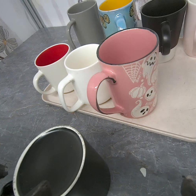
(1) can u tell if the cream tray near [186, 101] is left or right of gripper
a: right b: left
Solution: a
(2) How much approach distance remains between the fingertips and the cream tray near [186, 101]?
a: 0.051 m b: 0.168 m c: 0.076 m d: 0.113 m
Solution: b
